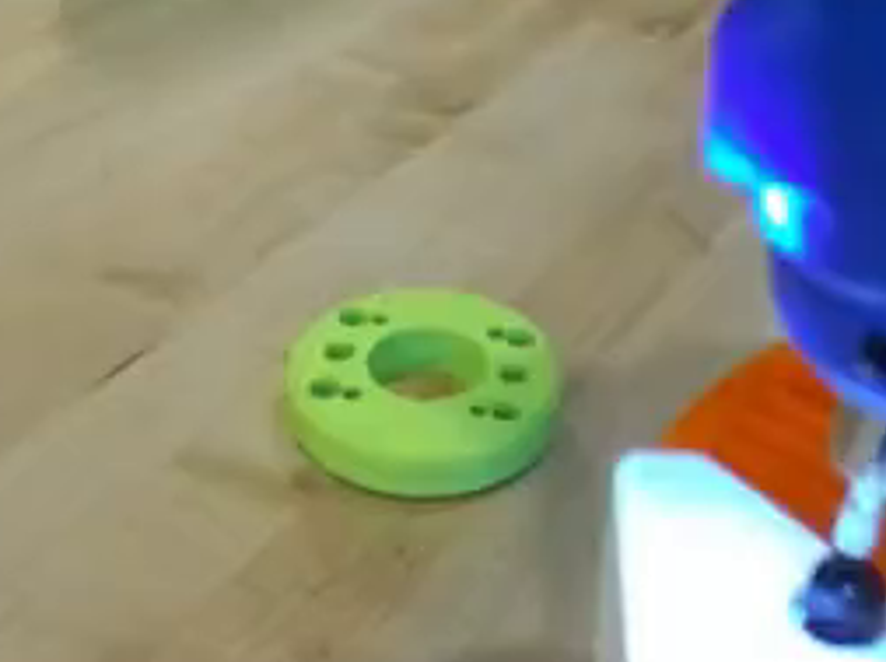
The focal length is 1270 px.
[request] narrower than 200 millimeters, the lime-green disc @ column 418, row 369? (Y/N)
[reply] Y
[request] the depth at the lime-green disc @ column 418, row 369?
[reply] 442 millimeters
